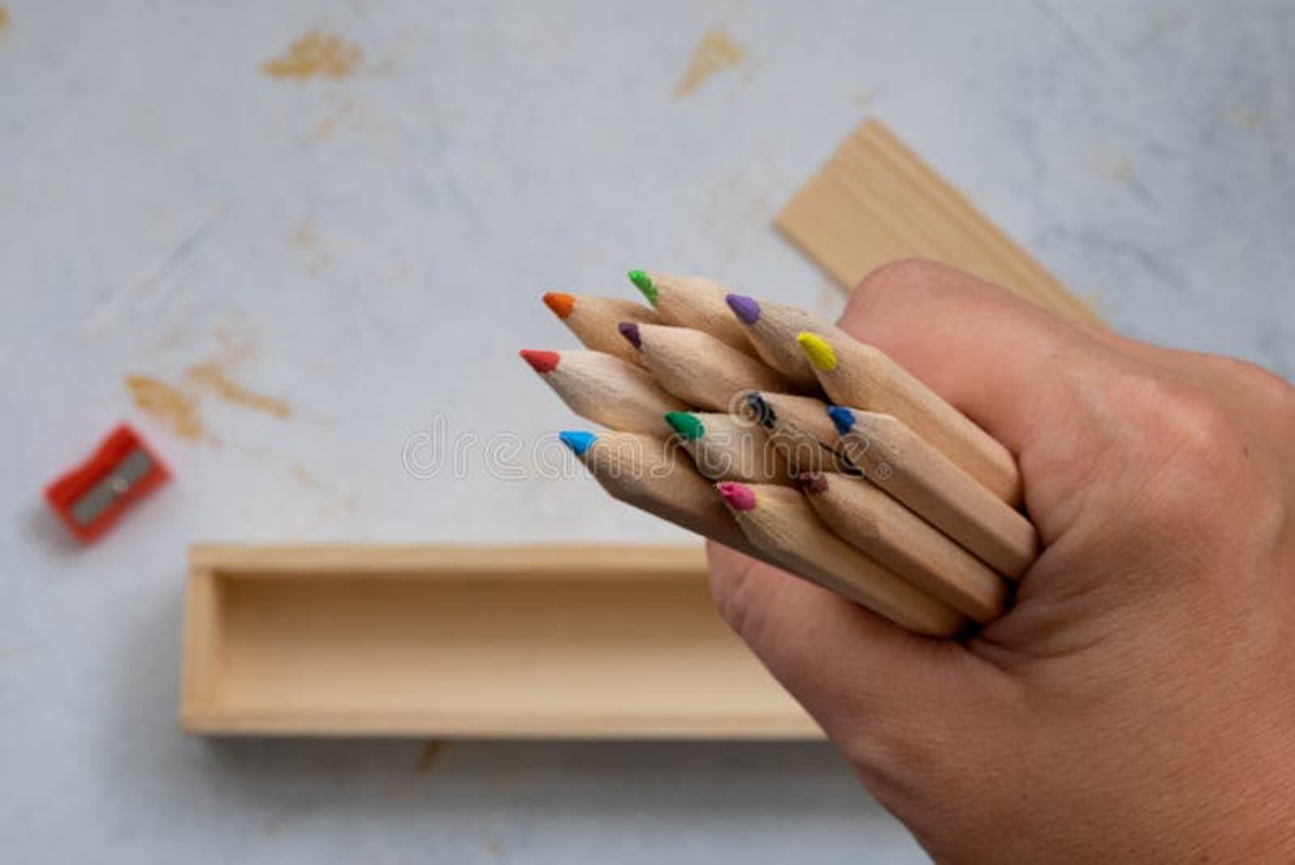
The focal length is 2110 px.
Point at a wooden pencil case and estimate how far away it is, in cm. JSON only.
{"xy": [467, 647], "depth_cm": 44.4}
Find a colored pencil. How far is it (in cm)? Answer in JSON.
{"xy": [831, 556], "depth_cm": 26.3}
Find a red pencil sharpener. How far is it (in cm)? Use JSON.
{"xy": [106, 483], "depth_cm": 45.9}
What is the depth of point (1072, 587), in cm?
26.3
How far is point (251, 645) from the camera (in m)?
0.445
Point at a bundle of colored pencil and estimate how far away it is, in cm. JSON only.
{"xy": [793, 451], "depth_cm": 26.0}
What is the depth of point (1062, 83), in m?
0.468
